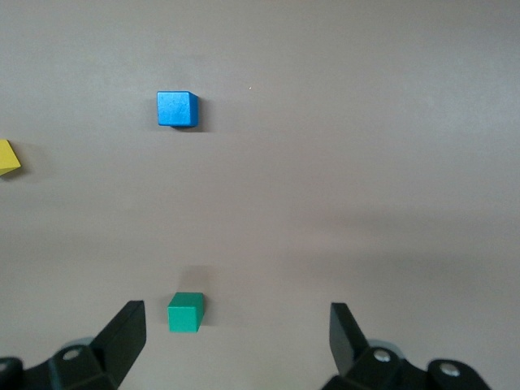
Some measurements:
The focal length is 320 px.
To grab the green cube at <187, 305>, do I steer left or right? Left
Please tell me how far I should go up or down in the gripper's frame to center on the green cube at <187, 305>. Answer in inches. 6.6 in down
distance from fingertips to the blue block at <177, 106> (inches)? 14.6 in
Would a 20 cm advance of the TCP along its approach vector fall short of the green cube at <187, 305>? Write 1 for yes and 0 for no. 1
